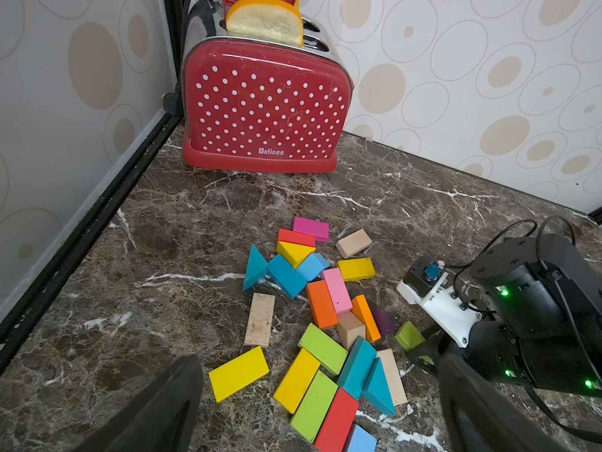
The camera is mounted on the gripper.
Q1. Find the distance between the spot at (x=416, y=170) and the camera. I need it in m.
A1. Roughly 0.596 m from the viewpoint.

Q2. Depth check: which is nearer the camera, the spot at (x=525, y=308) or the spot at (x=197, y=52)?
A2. That would be the spot at (x=525, y=308).

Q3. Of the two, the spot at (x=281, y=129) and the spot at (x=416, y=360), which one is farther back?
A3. the spot at (x=281, y=129)

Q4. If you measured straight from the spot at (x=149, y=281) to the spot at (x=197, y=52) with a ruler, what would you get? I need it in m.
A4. ~0.277 m

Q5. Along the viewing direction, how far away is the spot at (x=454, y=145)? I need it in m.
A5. It's 0.642 m away.

